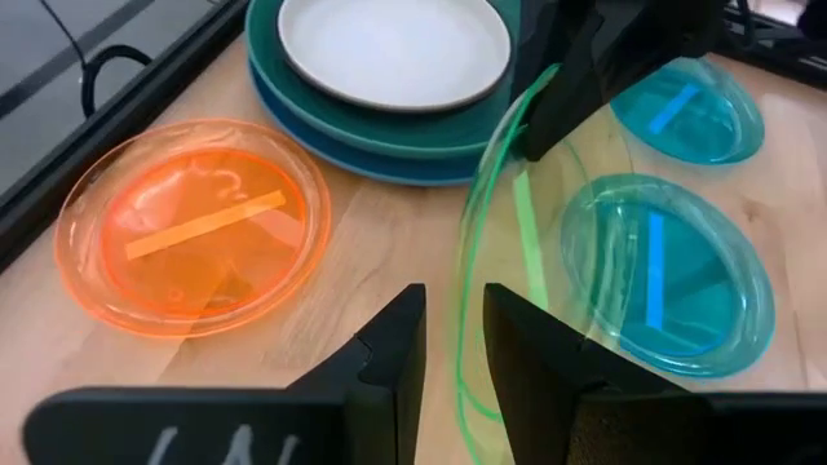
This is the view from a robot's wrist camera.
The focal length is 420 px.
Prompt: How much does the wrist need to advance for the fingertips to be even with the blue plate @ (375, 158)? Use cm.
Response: The approach-axis offset between the TCP and the blue plate @ (375, 158) is 19.5 cm.

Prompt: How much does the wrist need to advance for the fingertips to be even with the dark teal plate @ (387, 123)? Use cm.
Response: The approach-axis offset between the TCP and the dark teal plate @ (387, 123) is 20.7 cm.

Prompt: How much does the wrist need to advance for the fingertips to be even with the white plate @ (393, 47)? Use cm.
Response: The approach-axis offset between the TCP and the white plate @ (393, 47) is 28.7 cm.

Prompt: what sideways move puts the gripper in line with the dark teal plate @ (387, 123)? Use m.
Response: Laterally, the dark teal plate @ (387, 123) lies away from the gripper tips by 0.032 m left.

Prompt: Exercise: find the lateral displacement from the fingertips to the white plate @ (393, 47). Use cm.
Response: The lateral move that lines the hand up with the white plate @ (393, 47) is 3.1 cm left.

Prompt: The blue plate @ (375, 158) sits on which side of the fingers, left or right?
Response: In the photo, the blue plate @ (375, 158) is found to the left of the gripper.

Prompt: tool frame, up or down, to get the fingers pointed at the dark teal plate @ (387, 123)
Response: For pointing at the dark teal plate @ (387, 123), the required vertical shift in the end effector's frame is up.

